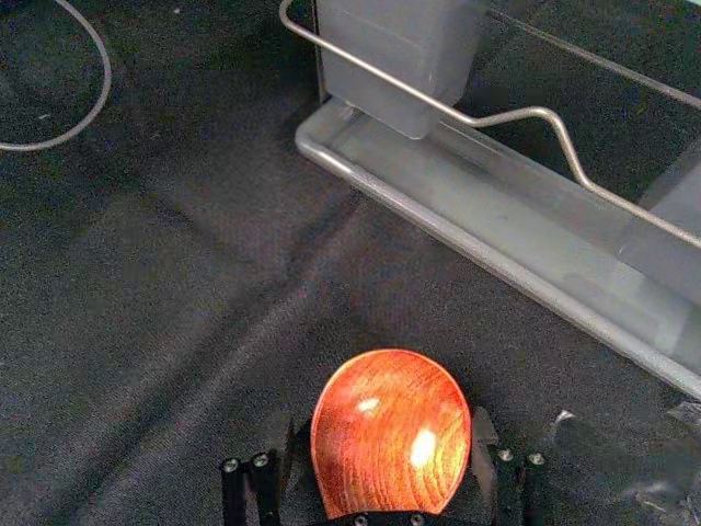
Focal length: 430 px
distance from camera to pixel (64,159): 25.4 cm
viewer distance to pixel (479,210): 22.8 cm
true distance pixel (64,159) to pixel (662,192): 30.2 cm
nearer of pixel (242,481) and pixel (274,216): pixel (242,481)
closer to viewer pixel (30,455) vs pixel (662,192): pixel (662,192)
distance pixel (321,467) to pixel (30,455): 13.2 cm
